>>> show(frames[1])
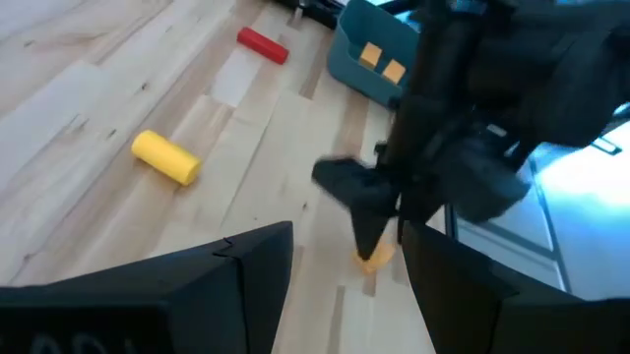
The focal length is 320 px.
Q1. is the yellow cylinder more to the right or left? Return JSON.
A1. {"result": "left"}

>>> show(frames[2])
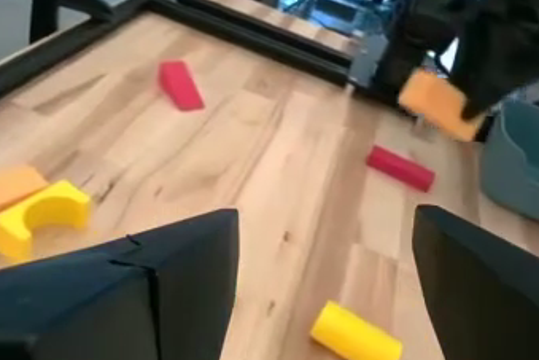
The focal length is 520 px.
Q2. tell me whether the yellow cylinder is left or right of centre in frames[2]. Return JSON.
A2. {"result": "right"}

